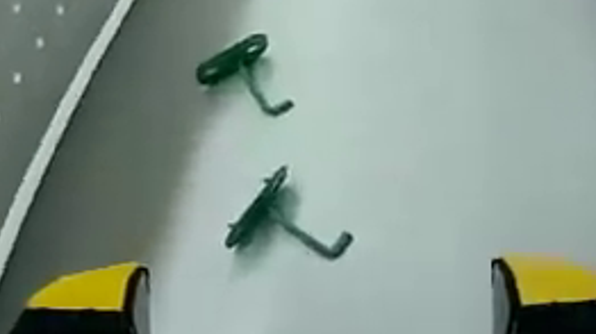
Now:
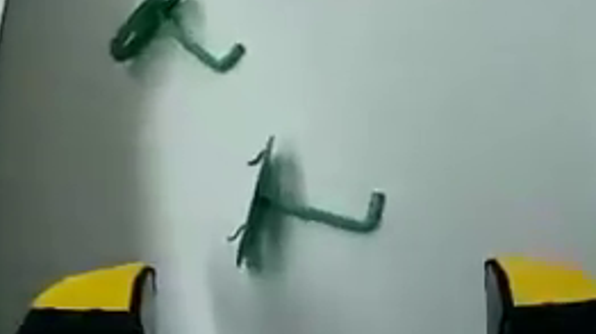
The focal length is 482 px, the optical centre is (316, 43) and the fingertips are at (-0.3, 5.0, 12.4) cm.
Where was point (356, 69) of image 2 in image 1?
[371, 140]
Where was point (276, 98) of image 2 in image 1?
[306, 144]
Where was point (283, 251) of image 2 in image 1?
[264, 254]
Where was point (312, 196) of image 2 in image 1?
[301, 220]
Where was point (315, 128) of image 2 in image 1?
[327, 172]
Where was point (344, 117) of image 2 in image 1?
[349, 171]
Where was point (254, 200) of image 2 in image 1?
[255, 205]
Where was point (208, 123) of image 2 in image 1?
[246, 150]
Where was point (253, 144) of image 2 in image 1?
[274, 171]
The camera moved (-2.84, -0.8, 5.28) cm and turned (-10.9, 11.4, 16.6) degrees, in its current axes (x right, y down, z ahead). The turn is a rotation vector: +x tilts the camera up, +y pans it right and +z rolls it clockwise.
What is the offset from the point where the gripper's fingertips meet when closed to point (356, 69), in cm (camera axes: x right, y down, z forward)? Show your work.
Match in image 1: (371, 140)
Lens distortion: small
Without the rotation = (371, 140) rotated by (10.9, -11.4, -16.6) degrees = (287, 42)
Parallax in x = 287 - 356 = -69 px
Pixels from centre = 287 - 316 = -29 px
Depth = (focal length × move right - pixels from centre × move ahead) / parallax = (482 × (-2.84) - (-29) × 5.28) / (-69) = (-1368.88 - (-153.12)) / (-69) = -1215.76 / (-69) = 17.6 cm
Right of the camera = (x - centre x) × depth / focal length = (356 - 316) × 17.6 / 482 = 1.5 cm
Down from the camera = (y - centre y) × depth / focal length = (69 - 43) × 17.6 / 482 = 0.9 cm
Offset = (right, down, depth) - fingertips = (1.5, 0.9, 17.6) - (-0.3, 5.0, 12.4) = (1.8, -4.1, 5.2) cm
Would the fingertips close on that exact spot? no
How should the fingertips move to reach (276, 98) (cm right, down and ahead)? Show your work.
Match in image 1: (306, 144)
Lens distortion: small
Without the rotation = (306, 144) rotated by (10.9, -11.4, -16.6) degrees = (227, 65)
Parallax in x = 227 - 276 = -49 px
Pixels from centre = 227 - 316 = -89 px
Depth = (focal length × move right - pixels from centre × move ahead) / parallax = (482 × (-2.84) - (-89) × 5.28) / (-49) = (-1368.88 - (-469.92)) / (-49) = -898.96 / (-49) = 18.3 cm
Right of the camera = (x - centre x) × depth / focal length = (276 - 316) × 18.3 / 482 = -1.5 cm
Down from the camera = (y - centre y) × depth / focal length = (98 - 43) × 18.3 / 482 = 2.1 cm
Offset = (right, down, depth) - fingertips = (-1.5, 2.1, 18.3) - (-0.3, 5.0, 12.4) = (-1.2, -2.9, 5.9) cm
Would the fingertips close on that exact spot? no
